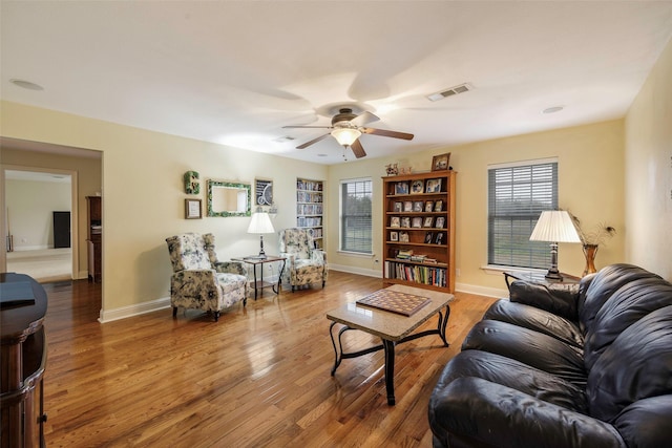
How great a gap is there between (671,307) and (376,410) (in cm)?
159

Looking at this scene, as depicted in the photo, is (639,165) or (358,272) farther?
(358,272)

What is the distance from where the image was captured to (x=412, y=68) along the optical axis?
222cm

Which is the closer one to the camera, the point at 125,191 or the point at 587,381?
the point at 587,381

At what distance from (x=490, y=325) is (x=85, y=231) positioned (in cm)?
721

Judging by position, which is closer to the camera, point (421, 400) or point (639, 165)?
point (421, 400)

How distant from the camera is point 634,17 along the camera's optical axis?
1.67m

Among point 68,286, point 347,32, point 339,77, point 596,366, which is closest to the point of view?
point 596,366

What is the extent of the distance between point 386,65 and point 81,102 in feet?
10.00

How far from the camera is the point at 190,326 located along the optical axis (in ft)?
10.8

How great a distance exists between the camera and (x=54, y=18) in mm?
1678

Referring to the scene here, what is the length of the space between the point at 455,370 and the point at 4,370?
5.60 ft

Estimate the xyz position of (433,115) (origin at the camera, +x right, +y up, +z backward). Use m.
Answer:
(1.11, 1.24, -3.27)

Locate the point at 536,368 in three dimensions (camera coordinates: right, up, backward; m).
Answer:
(1.10, -0.80, -1.56)

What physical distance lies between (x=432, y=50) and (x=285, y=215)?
4138 mm

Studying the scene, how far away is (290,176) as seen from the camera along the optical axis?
18.7ft

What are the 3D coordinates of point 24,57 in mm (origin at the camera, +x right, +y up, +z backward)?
(-2263, 1214, -2072)

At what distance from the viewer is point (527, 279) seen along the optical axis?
9.75 feet

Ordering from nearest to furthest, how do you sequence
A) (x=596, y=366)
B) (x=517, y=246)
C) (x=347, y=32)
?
1. (x=596, y=366)
2. (x=347, y=32)
3. (x=517, y=246)

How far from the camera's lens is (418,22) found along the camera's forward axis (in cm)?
171

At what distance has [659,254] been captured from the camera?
6.99 ft

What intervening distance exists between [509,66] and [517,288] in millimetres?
1857

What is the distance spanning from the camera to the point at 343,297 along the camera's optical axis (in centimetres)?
434
